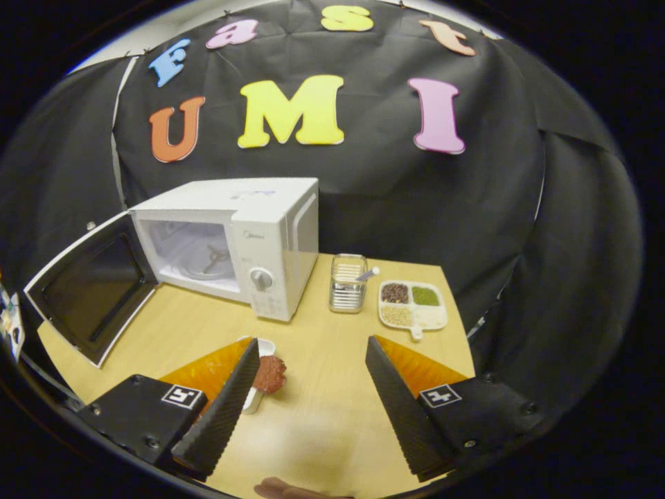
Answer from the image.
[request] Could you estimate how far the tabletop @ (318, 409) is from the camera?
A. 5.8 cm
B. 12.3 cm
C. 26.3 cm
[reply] C.
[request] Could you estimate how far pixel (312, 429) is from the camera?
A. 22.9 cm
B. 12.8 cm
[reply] A.
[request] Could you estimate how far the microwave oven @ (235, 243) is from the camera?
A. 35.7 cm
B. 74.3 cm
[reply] A.
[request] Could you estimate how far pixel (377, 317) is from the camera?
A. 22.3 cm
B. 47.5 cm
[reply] B.
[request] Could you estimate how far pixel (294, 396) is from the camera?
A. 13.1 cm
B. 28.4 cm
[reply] B.
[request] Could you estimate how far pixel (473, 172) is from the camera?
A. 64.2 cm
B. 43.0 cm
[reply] A.
